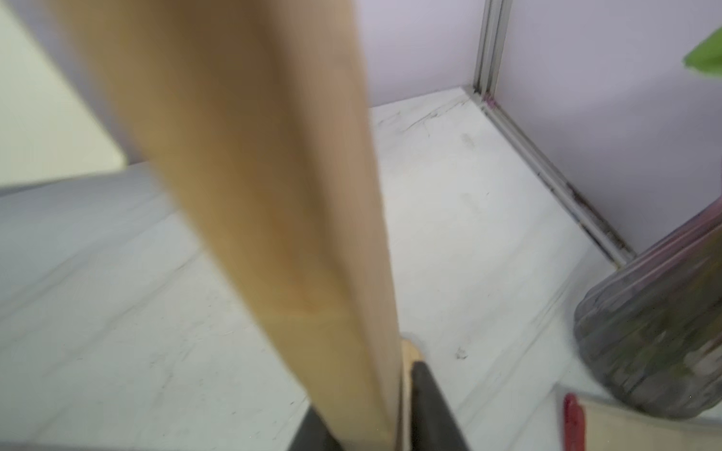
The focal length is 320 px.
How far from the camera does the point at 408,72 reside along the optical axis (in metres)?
0.560

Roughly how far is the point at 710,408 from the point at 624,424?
0.065 meters

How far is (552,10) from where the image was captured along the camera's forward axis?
1.290 ft

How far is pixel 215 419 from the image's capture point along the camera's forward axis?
1.007 ft

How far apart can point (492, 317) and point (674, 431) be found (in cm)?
14.6

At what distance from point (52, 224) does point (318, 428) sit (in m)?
0.580

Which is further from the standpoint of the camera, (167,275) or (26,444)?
(167,275)

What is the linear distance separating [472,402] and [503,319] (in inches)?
3.21

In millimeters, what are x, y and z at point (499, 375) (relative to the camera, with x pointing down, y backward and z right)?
(125, -298, 126)

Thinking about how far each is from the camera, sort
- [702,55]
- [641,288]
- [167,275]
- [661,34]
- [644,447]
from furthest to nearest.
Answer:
[167,275], [661,34], [644,447], [641,288], [702,55]

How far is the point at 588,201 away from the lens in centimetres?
41.8

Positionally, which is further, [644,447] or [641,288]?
[644,447]

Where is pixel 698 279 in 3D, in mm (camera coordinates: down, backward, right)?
(29, -184, 198)

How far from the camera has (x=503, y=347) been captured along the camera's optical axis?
311 mm

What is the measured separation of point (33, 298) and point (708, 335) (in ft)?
2.069

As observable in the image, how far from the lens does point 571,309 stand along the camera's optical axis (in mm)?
324

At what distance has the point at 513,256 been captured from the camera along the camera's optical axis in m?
0.366

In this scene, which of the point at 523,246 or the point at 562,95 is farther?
the point at 562,95

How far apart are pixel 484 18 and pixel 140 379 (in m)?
0.660

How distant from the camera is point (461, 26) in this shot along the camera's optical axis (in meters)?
0.527

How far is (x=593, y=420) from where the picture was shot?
25.9 cm

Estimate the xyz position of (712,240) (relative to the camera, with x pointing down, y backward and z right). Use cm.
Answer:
(0.8, -17.1, 19.3)

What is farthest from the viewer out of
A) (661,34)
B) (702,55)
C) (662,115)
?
(662,115)
